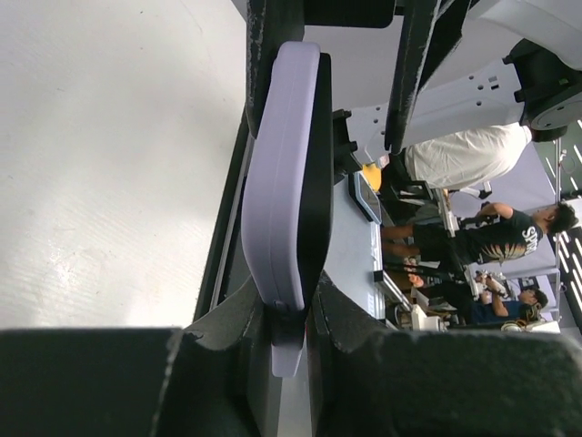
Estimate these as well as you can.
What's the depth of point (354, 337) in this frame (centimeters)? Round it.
7 centimeters

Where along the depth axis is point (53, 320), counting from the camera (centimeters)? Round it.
25 centimeters

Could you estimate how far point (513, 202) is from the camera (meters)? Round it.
3.75 meters

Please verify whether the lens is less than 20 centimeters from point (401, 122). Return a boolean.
True

